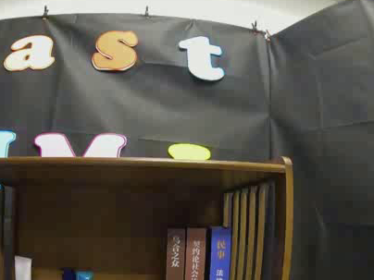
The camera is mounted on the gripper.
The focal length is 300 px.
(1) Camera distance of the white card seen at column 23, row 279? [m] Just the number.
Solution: 0.539
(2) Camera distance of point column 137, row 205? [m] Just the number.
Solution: 0.717
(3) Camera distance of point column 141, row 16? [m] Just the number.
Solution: 1.383
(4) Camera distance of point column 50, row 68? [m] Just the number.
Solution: 1.173
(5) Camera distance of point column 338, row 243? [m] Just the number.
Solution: 0.853
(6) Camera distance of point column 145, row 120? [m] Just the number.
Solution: 1.162
